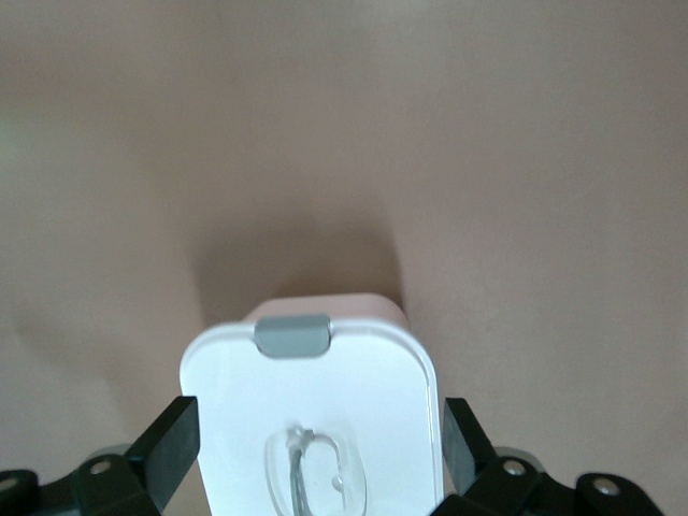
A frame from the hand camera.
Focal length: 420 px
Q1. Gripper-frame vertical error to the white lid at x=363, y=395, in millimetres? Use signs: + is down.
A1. 72

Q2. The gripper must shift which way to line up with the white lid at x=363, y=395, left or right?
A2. right

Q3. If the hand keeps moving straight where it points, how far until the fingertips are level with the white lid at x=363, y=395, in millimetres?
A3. 197

